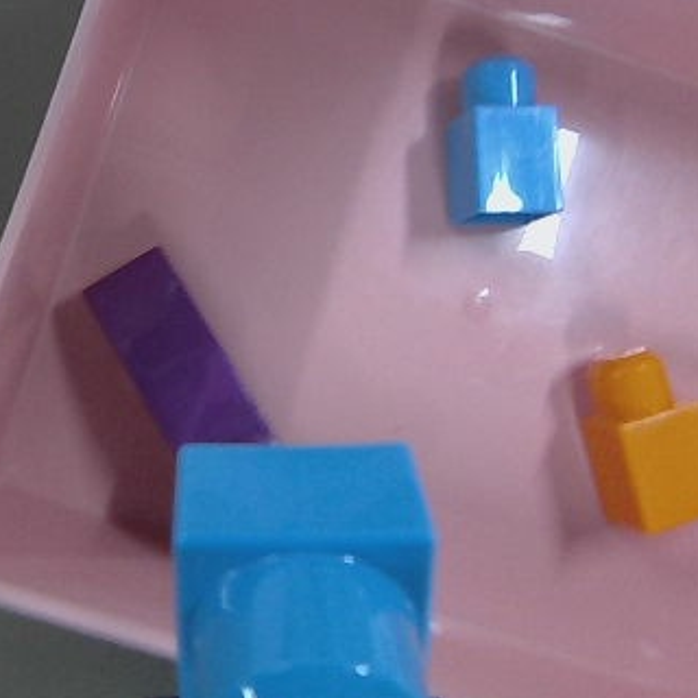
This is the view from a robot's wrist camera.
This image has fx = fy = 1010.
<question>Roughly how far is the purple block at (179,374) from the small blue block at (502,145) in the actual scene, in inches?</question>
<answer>5.6 in</answer>
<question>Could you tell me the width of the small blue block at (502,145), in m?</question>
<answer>0.041 m</answer>
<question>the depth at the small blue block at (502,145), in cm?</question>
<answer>36.5 cm</answer>
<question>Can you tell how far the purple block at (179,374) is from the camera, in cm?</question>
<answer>34.8 cm</answer>
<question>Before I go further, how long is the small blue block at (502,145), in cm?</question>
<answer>6.2 cm</answer>
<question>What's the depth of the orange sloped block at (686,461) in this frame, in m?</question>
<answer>0.349 m</answer>
